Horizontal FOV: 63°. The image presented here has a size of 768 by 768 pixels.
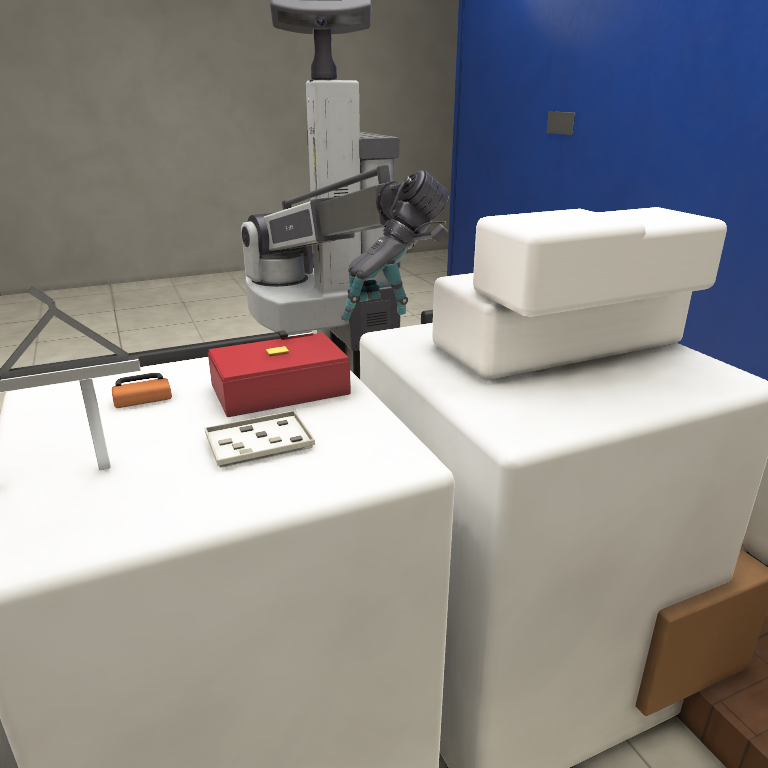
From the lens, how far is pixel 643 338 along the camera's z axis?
50.73 inches

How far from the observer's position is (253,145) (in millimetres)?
4866

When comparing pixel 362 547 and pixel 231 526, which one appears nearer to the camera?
pixel 231 526

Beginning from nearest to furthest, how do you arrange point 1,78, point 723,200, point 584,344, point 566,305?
point 566,305
point 584,344
point 723,200
point 1,78

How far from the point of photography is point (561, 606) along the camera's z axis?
1.12 meters

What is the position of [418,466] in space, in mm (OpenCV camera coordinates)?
(50, 119, 909)

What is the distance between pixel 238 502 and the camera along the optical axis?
829 millimetres

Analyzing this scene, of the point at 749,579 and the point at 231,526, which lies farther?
the point at 749,579

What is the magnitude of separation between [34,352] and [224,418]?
306.0 centimetres

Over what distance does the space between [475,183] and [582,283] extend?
3019 mm

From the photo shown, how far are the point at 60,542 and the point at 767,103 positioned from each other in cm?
247.3

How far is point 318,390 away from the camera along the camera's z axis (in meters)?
1.09

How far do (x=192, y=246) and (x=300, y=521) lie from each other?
14.970 feet

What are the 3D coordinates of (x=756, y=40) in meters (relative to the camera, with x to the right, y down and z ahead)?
(1.266, -1.168, 2.147)

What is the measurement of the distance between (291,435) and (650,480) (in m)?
0.62

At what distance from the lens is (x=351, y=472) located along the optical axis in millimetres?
894

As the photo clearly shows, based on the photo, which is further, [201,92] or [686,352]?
[201,92]

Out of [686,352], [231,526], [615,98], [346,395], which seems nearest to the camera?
[231,526]

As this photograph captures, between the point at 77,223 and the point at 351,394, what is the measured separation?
424.7 cm

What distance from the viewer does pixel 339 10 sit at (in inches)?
53.55

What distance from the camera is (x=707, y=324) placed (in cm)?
251.8

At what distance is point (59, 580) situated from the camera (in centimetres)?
71.0

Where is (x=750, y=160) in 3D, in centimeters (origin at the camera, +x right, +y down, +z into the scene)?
(129.9, -79.2, 223.9)
